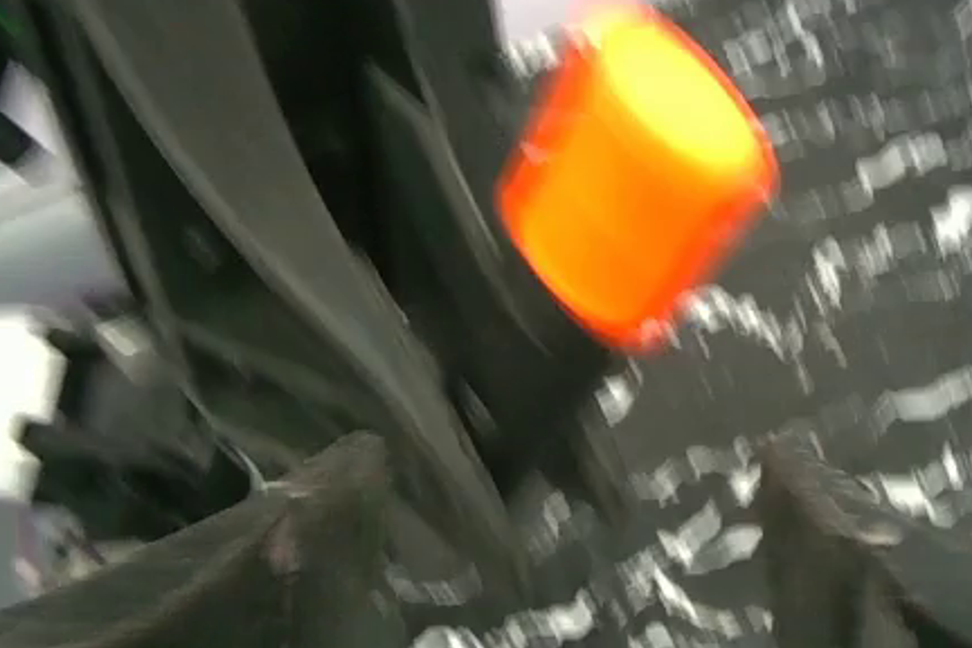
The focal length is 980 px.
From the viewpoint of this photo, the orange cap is 4.5 in away.
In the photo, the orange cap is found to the right of the gripper.
